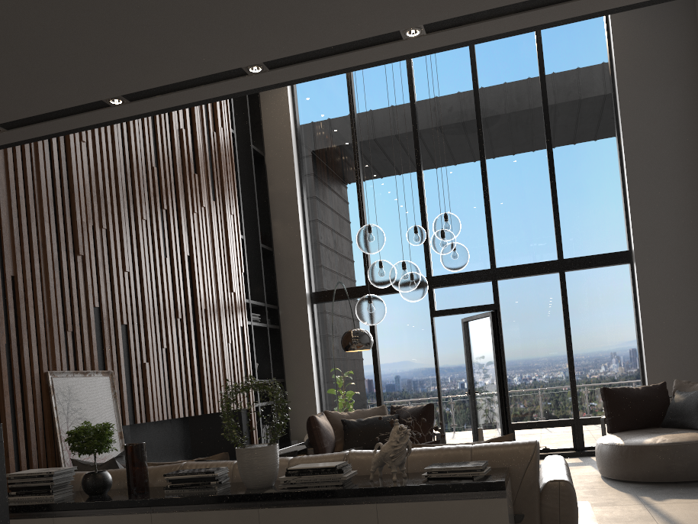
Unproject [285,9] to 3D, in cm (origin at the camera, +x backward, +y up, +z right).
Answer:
(-280, 97, -25)

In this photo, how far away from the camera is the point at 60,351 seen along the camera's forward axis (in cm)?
481

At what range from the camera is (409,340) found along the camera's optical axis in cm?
914

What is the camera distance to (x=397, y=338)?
362 inches

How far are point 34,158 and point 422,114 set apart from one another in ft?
19.0

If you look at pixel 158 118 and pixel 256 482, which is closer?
pixel 256 482

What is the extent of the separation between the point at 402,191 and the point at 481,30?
21.0 feet

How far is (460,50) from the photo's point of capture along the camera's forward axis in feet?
31.4

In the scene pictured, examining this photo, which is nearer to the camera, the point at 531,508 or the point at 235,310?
the point at 531,508

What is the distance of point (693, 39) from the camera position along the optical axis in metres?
8.47

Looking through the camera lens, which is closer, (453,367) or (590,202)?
(590,202)

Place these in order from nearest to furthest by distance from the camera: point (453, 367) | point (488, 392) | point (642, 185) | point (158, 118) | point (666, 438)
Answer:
point (666, 438)
point (158, 118)
point (642, 185)
point (488, 392)
point (453, 367)

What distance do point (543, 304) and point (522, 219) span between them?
1155mm

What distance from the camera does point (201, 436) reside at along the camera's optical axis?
284 inches

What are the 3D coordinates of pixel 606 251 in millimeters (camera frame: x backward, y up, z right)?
(-8610, 126, 3294)

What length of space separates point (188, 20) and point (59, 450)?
10.2 feet

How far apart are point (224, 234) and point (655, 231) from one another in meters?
5.17

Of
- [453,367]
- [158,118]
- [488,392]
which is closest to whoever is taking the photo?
[158,118]

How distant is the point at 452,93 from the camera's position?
9.50m

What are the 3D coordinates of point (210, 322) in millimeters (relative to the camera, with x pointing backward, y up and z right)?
(-7033, -638, -1460)

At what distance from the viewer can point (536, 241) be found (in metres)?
8.87

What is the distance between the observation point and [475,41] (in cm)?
318

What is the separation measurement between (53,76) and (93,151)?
263 centimetres
